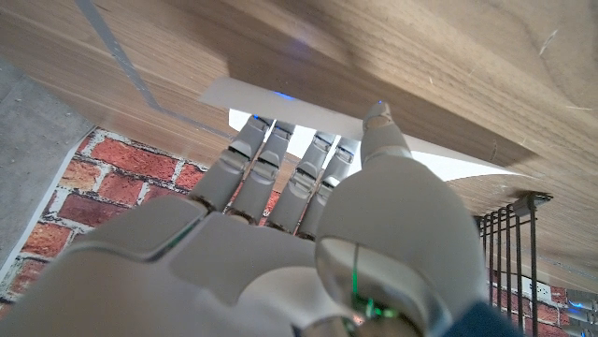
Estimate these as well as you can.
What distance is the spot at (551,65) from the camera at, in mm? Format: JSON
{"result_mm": 120}
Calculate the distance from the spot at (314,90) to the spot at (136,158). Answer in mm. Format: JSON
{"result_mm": 541}
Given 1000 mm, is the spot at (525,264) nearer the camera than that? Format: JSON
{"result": true}
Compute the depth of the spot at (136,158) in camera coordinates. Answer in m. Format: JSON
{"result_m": 0.523}
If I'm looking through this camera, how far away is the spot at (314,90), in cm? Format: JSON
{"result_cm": 18.8}
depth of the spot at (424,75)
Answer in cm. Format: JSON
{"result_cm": 14.5}
